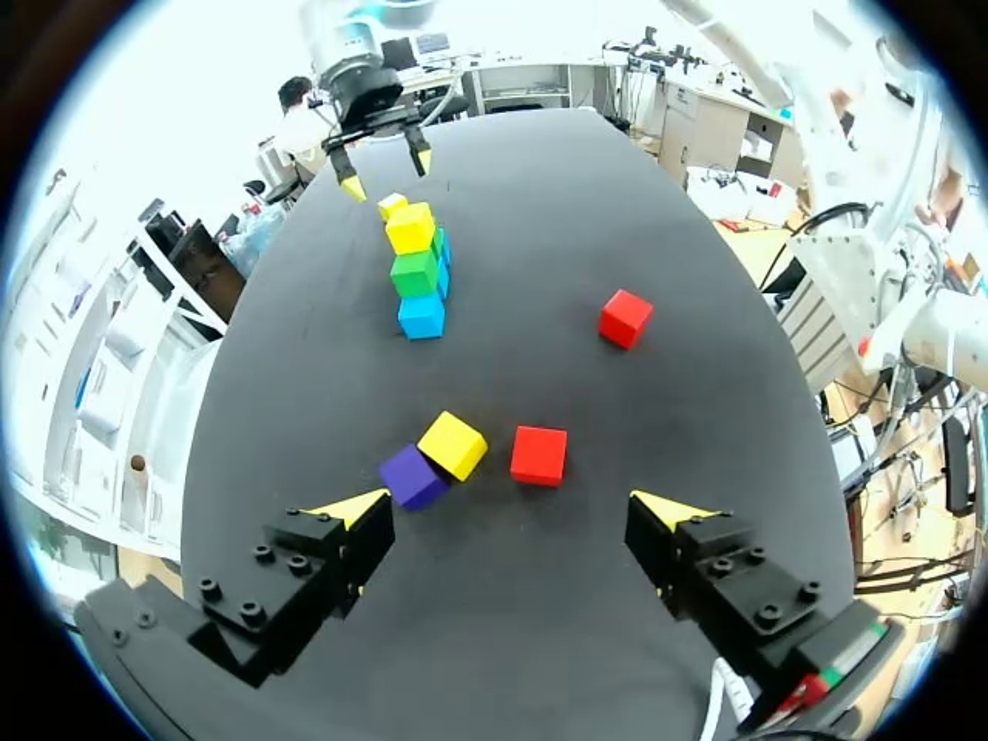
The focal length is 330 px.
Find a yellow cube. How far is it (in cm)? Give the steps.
Pixel: (454, 446)
Opposite edges: (438, 465), (468, 425)
Size in pixels = √((468 - 438)² + (465 - 425)²) = 50 px
Real size ≈ 3.1 cm
Distance from the camera = focal length · real size / size in pixels = 330 · 3.1 / 50 = 20.5 cm
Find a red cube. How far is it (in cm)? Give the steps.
Pixel: (541, 448)
Opposite edges: (514, 453), (564, 459)
Size in pixels = √((564 - 514)² + (459 - 453)²) = 50 px
Real size ≈ 3.0 cm
Distance from the camera = focal length · real size / size in pixels = 330 · 3.0 / 50 = 19.8 cm
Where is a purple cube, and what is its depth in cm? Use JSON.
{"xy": [409, 477], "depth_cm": 18.8}
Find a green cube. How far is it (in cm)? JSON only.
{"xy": [412, 270], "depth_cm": 23.5}
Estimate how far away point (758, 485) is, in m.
0.182
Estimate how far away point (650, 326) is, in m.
0.259
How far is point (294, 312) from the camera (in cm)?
32.0
